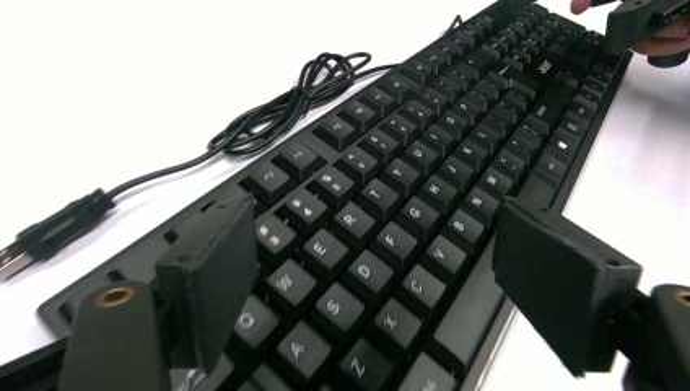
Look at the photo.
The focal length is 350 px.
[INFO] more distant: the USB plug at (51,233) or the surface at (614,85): surface at (614,85)
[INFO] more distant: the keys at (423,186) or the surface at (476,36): surface at (476,36)
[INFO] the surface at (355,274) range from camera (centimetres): 13.5
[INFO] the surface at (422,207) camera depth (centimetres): 16.1
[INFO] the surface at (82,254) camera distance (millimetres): 144
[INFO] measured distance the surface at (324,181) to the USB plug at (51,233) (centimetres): 11.0
